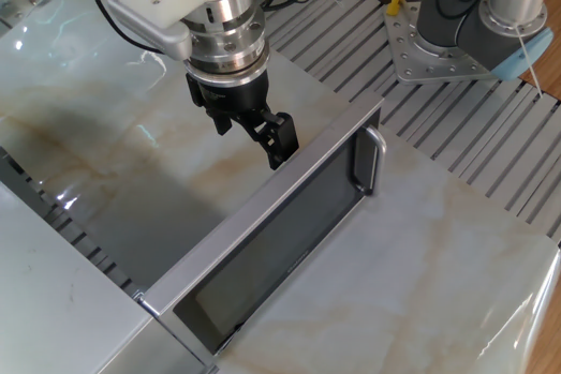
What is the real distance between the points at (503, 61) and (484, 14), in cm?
8.8
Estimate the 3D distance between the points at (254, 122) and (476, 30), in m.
0.512
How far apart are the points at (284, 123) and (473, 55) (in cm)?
51.6
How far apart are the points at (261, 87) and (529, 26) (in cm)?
51.8
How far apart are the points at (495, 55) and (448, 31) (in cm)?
10.9
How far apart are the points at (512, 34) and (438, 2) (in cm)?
16.4
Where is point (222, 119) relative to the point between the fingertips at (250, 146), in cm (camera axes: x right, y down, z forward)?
-3.5, -3.4, -0.8
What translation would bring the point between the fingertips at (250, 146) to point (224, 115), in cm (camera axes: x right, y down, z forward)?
-3.2, -3.9, -1.0
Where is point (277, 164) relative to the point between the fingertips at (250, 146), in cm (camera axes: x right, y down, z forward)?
3.9, 2.6, -3.1
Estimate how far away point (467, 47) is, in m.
0.923
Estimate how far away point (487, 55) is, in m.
0.890
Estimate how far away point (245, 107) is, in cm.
53.3
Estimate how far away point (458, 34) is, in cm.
92.0
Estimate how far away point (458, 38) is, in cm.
92.5
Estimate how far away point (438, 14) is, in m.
0.934
